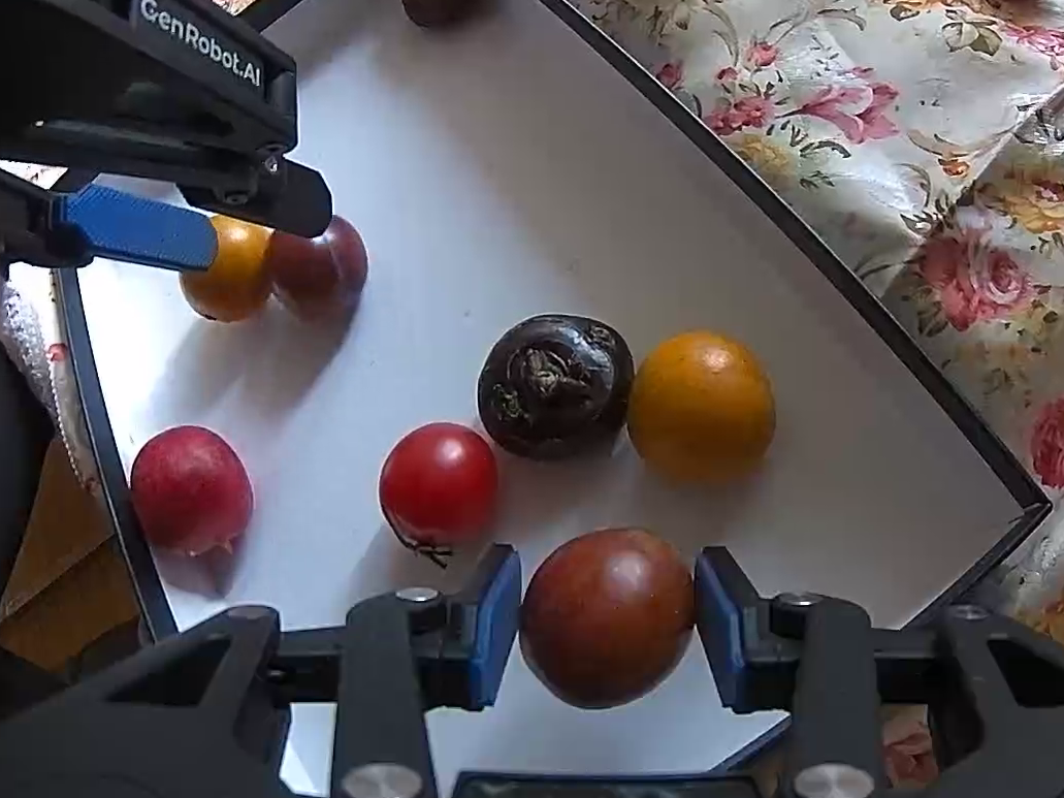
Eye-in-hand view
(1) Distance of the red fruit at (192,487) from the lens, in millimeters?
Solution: The depth is 207 millimeters.
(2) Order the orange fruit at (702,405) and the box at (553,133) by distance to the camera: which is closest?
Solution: Going with the orange fruit.
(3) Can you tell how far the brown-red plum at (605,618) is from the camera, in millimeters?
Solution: It's 115 millimeters away.
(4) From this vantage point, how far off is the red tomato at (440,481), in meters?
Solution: I'd estimate 0.197 meters.
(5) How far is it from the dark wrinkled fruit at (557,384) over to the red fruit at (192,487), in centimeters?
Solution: Around 11.8 centimeters, point to point.
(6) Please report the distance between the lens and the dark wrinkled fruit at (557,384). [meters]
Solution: Depth: 0.199 meters.
